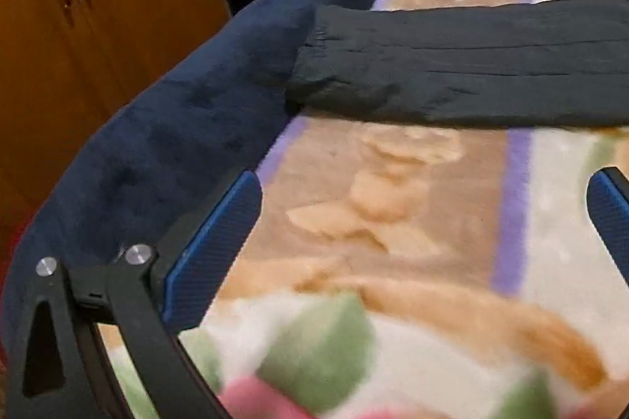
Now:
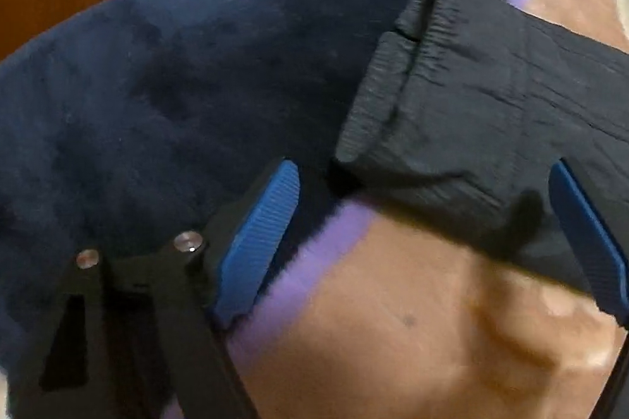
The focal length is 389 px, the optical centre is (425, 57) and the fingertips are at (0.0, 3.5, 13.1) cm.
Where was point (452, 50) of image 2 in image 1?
[328, 39]
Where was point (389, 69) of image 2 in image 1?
[303, 60]
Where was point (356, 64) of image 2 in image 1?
[288, 66]
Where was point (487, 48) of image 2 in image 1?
[345, 32]
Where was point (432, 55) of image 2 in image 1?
[319, 45]
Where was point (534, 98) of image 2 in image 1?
[372, 44]
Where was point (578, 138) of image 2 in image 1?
[403, 53]
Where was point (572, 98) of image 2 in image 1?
[401, 38]
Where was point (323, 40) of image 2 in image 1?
[268, 62]
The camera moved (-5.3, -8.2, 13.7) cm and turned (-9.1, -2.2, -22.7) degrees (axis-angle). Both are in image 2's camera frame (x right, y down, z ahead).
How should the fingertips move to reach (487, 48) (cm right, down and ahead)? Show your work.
Same point in image 1: (345, 32)
Lens distortion: small
Corrected for the turn = (345, 32) rotated by (9.1, 2.2, 22.7) degrees = (386, -56)
Disparity in y = -56 - 48 = -104 px
Pixels from centre = -56 - 57 = -113 px
Depth = (focal length * move down - pixels from centre * move ahead) / disparity = (389 * (-8.2) - (-113) * 13.7) / (-104) = (-3189.8 - (-1548.1)) / (-104) = -1641.7 / (-104) = 15.8 cm
Right of the camera = (x - centre x) * depth / focal length = (487 - 425) * 15.8 / 389 = 2.5 cm
Down from the camera = (y - centre y) * depth / focal length = (48 - 57) * 15.8 / 389 = -0.4 cm
From the fingertips = (right, down, depth) - fingertips = (2.5, -0.4, 15.8) - (0.0, 3.5, 13.1) = (2.5, -3.9, 2.7) cm
If I closed now, would that point be between the fingertips? no
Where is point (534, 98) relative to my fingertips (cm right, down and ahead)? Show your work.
Same point in image 1: (372, 44)
Lens distortion: small
Corrected for the turn = (372, 44) rotated by (9.1, 2.2, 22.7) degrees = (407, -34)
Disparity in y = -34 - 98 = -132 px
Pixels from centre = -34 - 57 = -91 px
Depth = (focal length * move down - pixels from centre * move ahead) / disparity = (389 * (-8.2) - (-91) * 13.7) / (-132) = (-3189.8 - (-1246.7)) / (-132) = -1943.1 / (-132) = 14.7 cm
Right of the camera = (x - centre x) * depth / focal length = (534 - 425) * 14.7 / 389 = 4.1 cm
Down from the camera = (y - centre y) * depth / focal length = (98 - 57) * 14.7 / 389 = 1.5 cm
From the fingertips = (right, down, depth) - fingertips = (4.1, 1.5, 14.7) - (0.0, 3.5, 13.1) = (4.1, -2.0, 1.6) cm
If I closed now, would that point be between the fingertips? no
